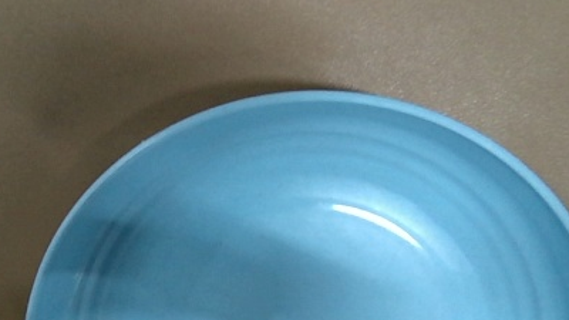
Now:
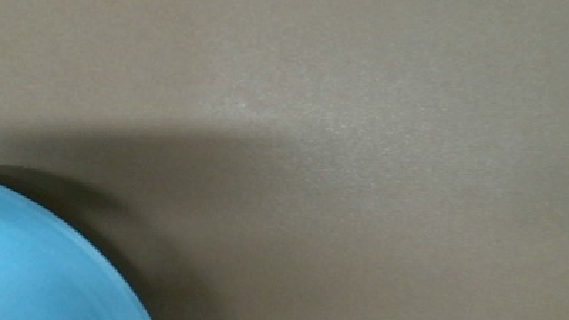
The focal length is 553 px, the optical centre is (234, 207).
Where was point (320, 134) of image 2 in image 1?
out of view
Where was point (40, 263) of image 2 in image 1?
[485, 254]
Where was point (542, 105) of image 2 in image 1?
out of view
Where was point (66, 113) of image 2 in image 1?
out of view
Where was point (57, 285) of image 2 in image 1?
[490, 279]
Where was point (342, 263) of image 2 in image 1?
out of view
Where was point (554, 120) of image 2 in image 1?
out of view
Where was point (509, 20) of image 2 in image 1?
out of view
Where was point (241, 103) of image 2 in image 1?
out of view
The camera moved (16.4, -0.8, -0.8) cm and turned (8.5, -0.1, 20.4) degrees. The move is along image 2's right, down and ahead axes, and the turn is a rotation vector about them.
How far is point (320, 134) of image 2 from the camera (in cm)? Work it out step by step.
Same point in image 1: out of view, so can't triangulate
Depth by eye ≈ 20.1 cm
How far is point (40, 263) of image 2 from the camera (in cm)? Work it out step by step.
Same point in image 1: (485, 254)
Lens distortion: small
With the camera's turn undone = (485, 254) rotated by (-8.5, 0.1, -20.4) degrees = (504, 244)
Shift in x = 504 - 40 = 464 px
Pixels from centre = 504 - 234 = 270 px
Depth = (focal length × move right - pixels from centre × move ahead) / shift = (553 × 16.4 - 270 × (-0.8)) / 464 = (9069.2 - (-216)) / 464 = 9285.2 / 464 = 20.0 cm
